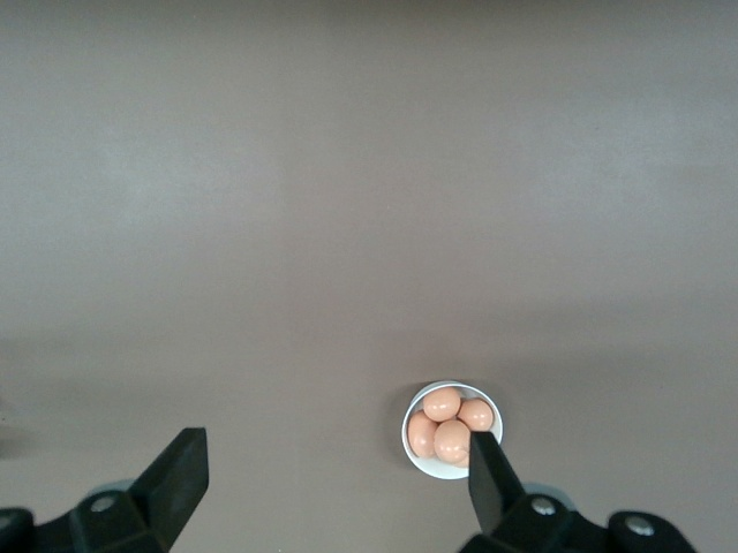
Looking at this photo, what's the depth of point (313, 186)? Report lengths in centimeters. Digits only.
53.1
I want to know how far point (164, 36) is from the camera. Report lengths in centimeters. Digits only.
51.0
Depth estimate for point (639, 439), please. Report lengths in centimeters. Digits only.
57.2
At what distance from the camera does point (70, 500) appear? Report lengths in centimeters. Digits only.
57.0
